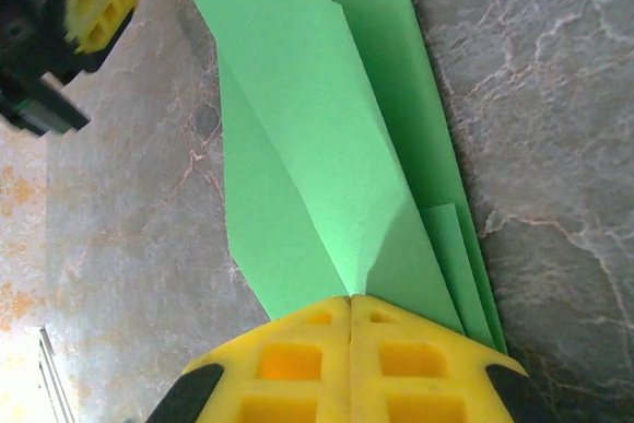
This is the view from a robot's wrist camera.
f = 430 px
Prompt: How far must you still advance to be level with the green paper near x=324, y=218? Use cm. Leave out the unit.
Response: 2.1

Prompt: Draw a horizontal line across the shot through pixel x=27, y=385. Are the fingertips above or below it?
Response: above

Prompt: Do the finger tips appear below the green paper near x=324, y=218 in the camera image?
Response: yes

